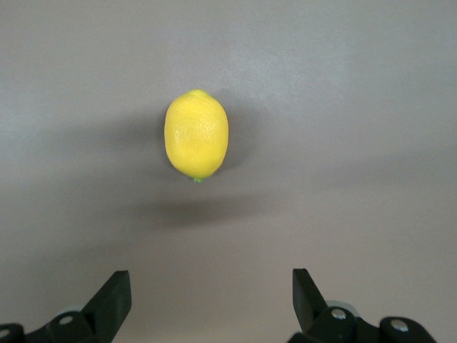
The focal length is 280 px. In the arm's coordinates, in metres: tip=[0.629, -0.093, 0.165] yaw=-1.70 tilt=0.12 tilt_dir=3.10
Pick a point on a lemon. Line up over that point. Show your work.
Lemon: at (196, 133)
Where the gripper would land: (218, 189)
Offset right in the image ~ -0.016 m
Offset up in the image ~ 0.071 m
Image right, in the arm's axes = (cos(yaw), sin(yaw)) = (cos(-1.70), sin(-1.70)) = (-0.129, -0.992)
Image up, in the arm's axes = (-sin(yaw), cos(yaw)) = (0.992, -0.129)
Move = offset right * image right + offset up * image up = -0.016 * (-0.129, -0.992) + 0.071 * (0.992, -0.129) = (0.072, 0.007) m
Target = tip + move = (0.629, -0.093) + (0.072, 0.007) = (0.701, -0.086) m
Distance to move = sqrt(0.072**2 + 0.007**2) = 0.072 m
Lined up before moving (within 0.02 m)? 0.072 >= 0.02, so no
